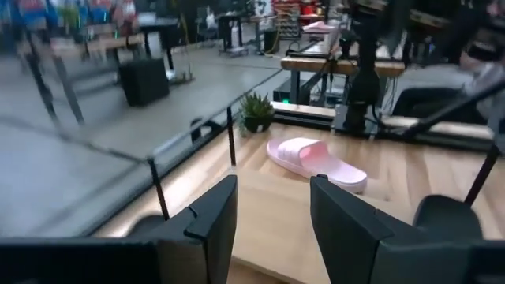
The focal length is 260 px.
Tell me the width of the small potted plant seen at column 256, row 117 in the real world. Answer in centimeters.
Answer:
9.4
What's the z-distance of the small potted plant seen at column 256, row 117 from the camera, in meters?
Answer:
0.752
